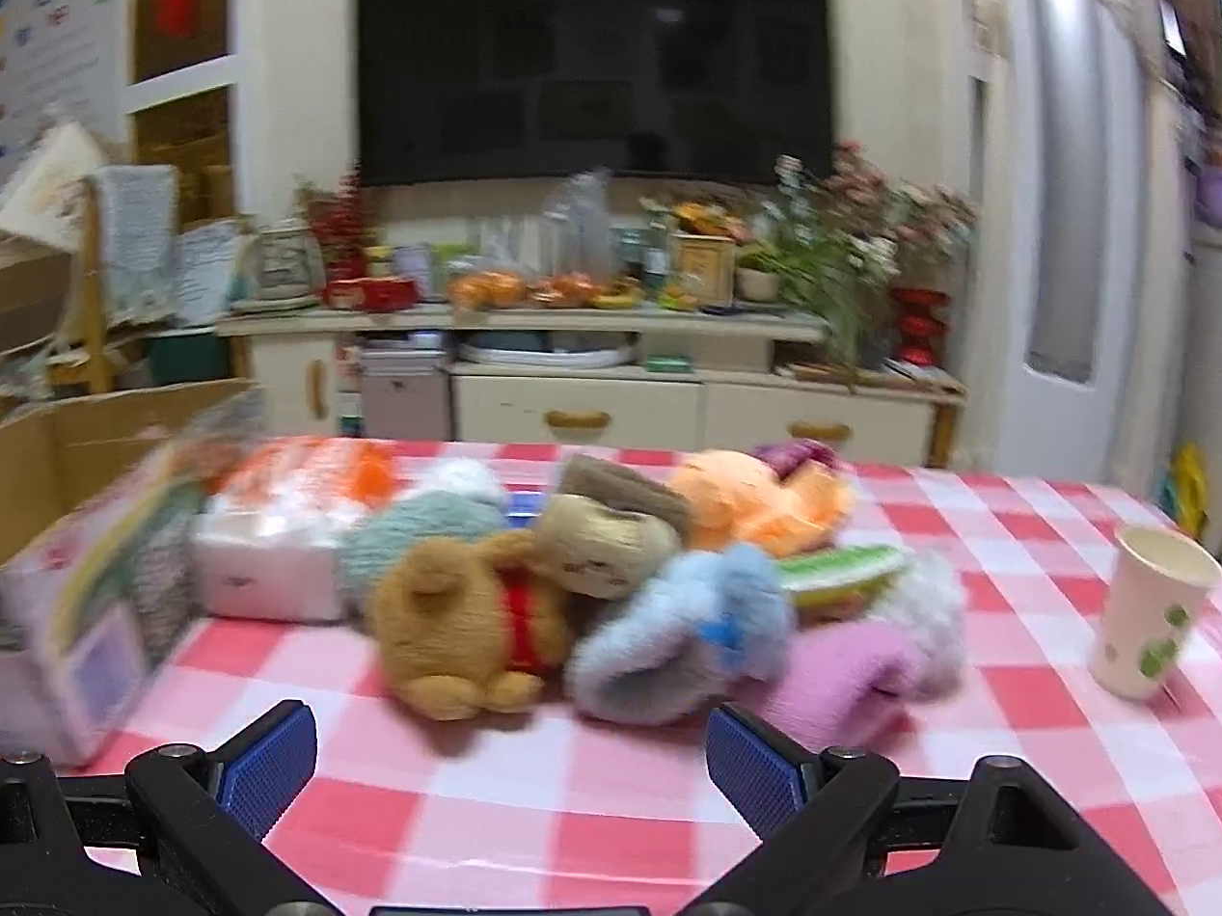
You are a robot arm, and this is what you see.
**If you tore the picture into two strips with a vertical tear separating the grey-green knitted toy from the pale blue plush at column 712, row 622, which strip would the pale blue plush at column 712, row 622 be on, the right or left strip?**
Right

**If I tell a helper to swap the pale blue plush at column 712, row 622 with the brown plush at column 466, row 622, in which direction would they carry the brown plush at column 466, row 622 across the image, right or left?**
Right

